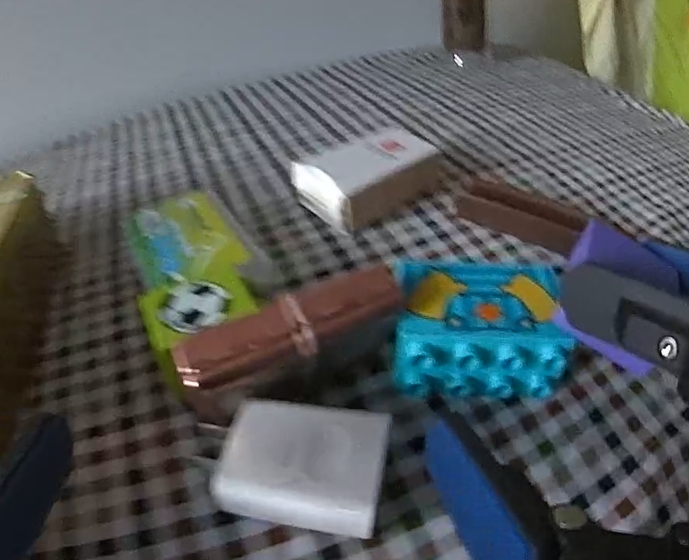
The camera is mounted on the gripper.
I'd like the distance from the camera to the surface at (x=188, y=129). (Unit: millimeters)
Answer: Depth: 366 millimeters.
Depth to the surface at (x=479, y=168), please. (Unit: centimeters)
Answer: Maybe 30 centimeters.
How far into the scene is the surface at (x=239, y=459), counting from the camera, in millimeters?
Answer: Around 128 millimeters.
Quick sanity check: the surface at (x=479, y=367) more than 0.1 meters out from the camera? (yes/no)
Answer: yes
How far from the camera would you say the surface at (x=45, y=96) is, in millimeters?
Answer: About 361 millimeters.
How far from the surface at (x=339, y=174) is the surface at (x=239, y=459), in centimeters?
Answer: My estimate is 16 centimeters.
